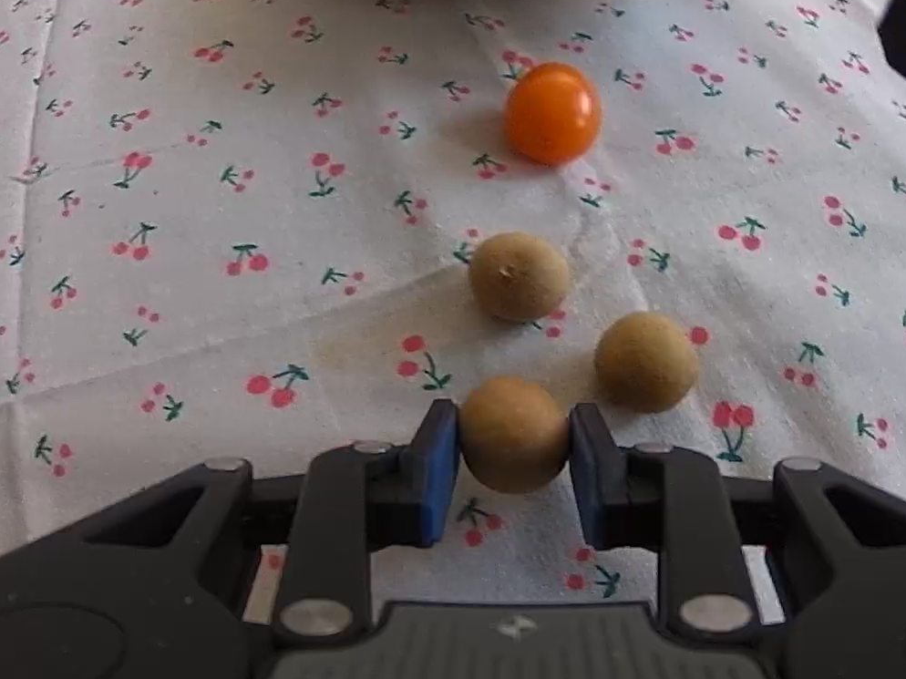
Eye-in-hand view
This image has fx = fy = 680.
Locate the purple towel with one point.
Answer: Not in view.
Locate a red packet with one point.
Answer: Not in the image.
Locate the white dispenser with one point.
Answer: Not in frame.
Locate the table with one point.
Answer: (69, 192)
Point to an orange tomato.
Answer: (552, 112)
